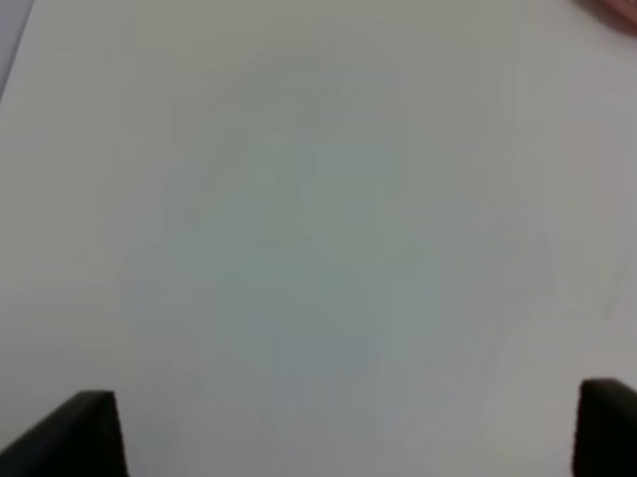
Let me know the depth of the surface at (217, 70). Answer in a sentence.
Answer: The estimated depth of the surface at (217, 70) from the camera is 0.419 metres.
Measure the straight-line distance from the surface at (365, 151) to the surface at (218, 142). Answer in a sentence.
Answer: The straight-line distance between the surface at (365, 151) and the surface at (218, 142) is 0.085 metres.
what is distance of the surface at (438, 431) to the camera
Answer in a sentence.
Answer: The camera is separated from the surface at (438, 431) by 0.318 metres.
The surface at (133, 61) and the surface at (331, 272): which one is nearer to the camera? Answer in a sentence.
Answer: Looking at the surface at (133, 61) and the surface at (331, 272), what sits nearer the lens is the surface at (331, 272).
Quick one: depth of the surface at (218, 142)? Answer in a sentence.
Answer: In this image, the depth of the surface at (218, 142) is roughly 0.393 metres.
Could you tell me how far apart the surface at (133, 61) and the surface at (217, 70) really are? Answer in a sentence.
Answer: The segment joining the surface at (133, 61) and the surface at (217, 70) has a length of 0.052 metres.
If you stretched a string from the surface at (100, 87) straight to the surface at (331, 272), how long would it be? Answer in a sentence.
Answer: The segment joining the surface at (100, 87) and the surface at (331, 272) has a length of 0.185 metres.
